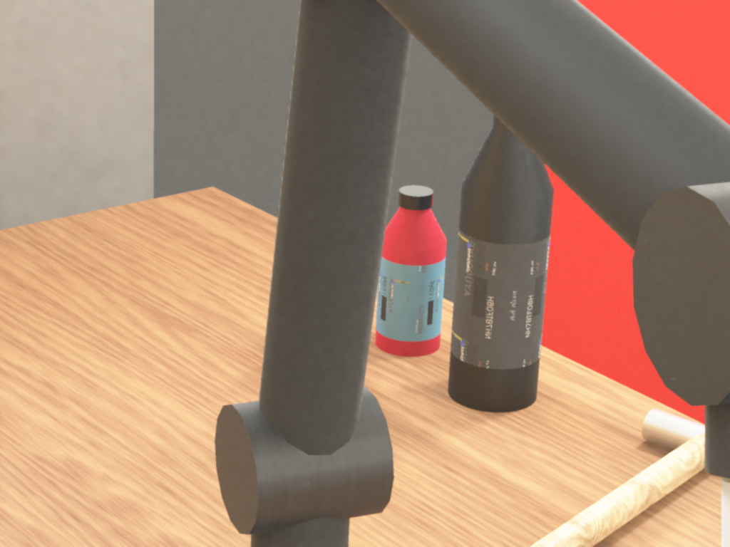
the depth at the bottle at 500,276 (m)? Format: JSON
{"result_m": 1.52}
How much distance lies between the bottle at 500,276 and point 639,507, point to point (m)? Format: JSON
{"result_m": 0.23}
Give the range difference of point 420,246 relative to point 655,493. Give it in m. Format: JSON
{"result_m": 0.22}
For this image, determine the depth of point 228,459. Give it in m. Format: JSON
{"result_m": 1.15}
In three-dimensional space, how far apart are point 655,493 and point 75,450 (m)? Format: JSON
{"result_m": 0.45}
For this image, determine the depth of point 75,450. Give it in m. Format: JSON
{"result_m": 1.47}
